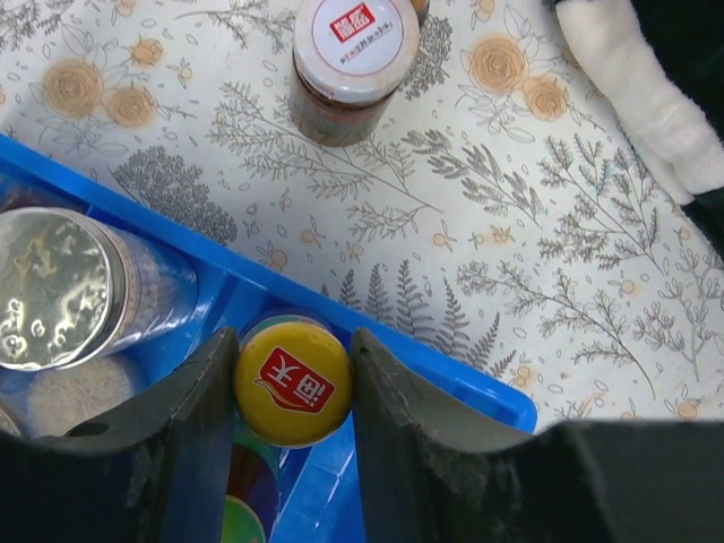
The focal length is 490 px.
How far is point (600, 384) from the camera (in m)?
0.330
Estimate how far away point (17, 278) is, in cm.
16.9
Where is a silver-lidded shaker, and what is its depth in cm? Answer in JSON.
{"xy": [70, 289], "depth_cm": 17.0}
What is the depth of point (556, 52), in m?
0.336
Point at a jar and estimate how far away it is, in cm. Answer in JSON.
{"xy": [356, 36], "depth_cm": 23.4}
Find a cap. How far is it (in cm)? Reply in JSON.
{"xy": [293, 370], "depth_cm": 12.7}
